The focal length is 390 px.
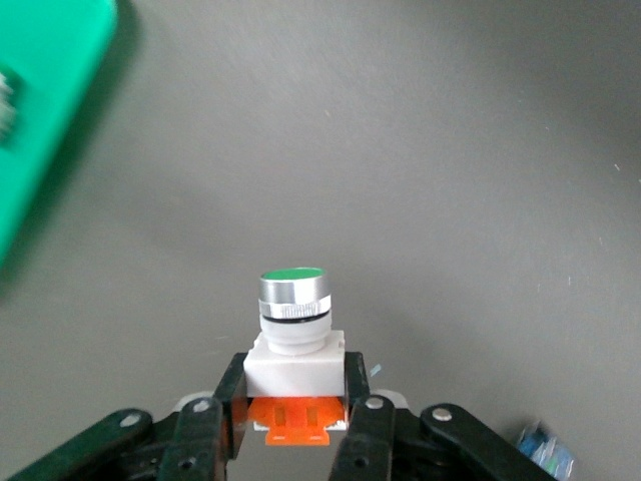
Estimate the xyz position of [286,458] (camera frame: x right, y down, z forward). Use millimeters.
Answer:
(-36, 210, 378)

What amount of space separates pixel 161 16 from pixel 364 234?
0.243 meters

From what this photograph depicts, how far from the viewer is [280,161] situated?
325 millimetres

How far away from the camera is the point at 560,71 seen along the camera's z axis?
0.289 metres

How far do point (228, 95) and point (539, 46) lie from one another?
9.55 inches

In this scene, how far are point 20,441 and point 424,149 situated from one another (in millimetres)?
503

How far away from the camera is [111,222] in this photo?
35.1cm

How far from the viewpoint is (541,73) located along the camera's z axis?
0.291 meters

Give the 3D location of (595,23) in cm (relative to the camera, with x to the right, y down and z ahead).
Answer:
(19.8, -16.1, 28.0)

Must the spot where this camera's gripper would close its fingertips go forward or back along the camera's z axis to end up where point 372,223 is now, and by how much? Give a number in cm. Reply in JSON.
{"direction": "forward", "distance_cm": 16.2}

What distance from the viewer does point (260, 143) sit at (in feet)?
1.062

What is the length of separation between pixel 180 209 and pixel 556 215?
315mm

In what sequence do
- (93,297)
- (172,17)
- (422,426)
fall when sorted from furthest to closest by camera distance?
(93,297) → (172,17) → (422,426)

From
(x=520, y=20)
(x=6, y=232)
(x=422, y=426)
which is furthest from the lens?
(x=6, y=232)

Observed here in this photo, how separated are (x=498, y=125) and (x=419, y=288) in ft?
0.473

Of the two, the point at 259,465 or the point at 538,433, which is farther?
the point at 259,465

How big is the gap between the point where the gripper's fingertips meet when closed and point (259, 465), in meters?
0.275

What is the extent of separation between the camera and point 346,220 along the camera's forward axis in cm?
32.8

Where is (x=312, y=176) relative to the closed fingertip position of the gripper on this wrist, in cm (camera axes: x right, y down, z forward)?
(0.2, -11.9, 16.0)

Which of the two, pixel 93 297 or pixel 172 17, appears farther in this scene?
pixel 93 297

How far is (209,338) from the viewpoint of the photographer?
36.3 centimetres

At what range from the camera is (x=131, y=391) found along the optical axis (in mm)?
384

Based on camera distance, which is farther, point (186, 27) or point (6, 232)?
point (6, 232)

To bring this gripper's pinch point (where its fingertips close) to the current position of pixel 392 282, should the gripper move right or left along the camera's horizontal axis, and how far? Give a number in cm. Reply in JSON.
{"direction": "right", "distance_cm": 6.9}

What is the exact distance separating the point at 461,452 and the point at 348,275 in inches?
9.61

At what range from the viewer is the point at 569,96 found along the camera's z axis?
291 millimetres

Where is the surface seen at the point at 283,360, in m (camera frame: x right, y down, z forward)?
(-0.014, 0.042, 0.142)
